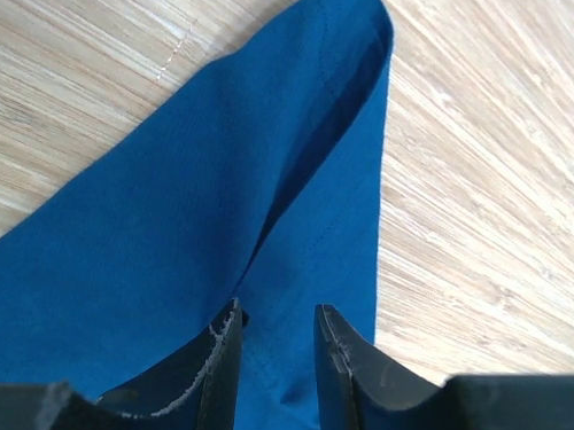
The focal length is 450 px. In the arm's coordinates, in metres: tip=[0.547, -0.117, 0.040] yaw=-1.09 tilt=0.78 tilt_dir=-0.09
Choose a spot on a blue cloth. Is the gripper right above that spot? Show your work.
Blue cloth: pixel (239, 193)
Spot straight below the gripper: (253, 293)
Gap right in the image ~ -0.005 m
Gap up in the image ~ 0.038 m
Image right, in the arm's axes = (cos(yaw), sin(yaw)) = (cos(-1.09), sin(-1.09)) = (0.462, -0.887)
Image up, in the arm's axes = (-sin(yaw), cos(yaw)) = (0.887, 0.462)
Move = gap right * image right + gap up * image up = -0.005 * (0.462, -0.887) + 0.038 * (0.887, 0.462) = (0.031, 0.022) m
New position = tip + move = (0.547, -0.117) + (0.031, 0.022) = (0.578, -0.095) m
Distance to move = sqrt(0.031**2 + 0.022**2) = 0.038 m
Lined up (within 0.02 m)? 0.038 >= 0.02, so no
